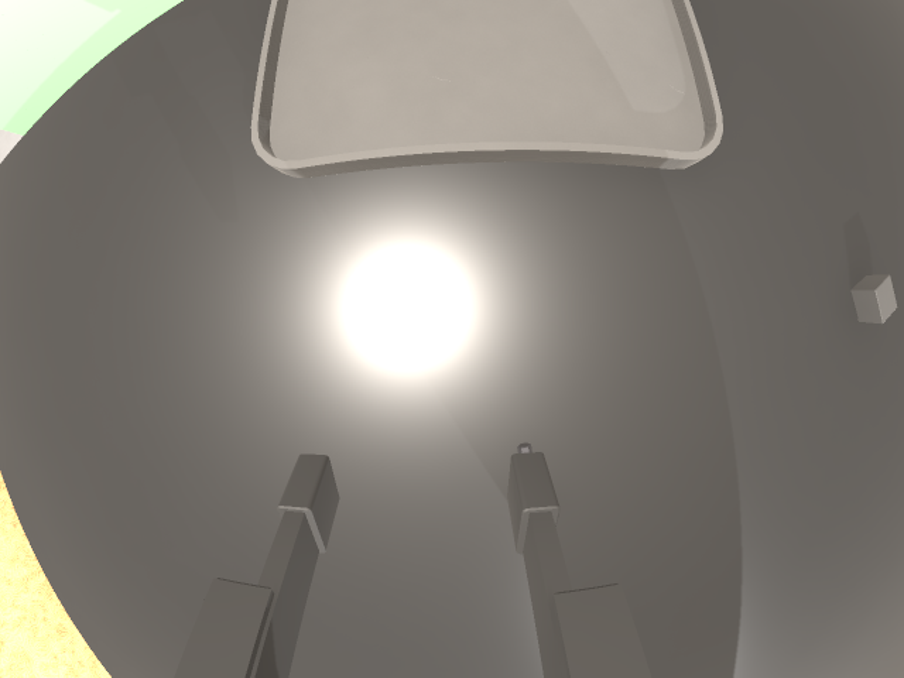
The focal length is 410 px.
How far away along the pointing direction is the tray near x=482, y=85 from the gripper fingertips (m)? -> 0.107 m.
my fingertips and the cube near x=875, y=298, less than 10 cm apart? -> No.
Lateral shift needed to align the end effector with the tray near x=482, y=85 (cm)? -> 2.7 cm right.
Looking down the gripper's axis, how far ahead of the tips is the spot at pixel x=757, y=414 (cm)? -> 4.5 cm.
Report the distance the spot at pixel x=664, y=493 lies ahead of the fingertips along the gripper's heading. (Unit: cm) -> 3.6 cm.
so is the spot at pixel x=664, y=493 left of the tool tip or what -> No.
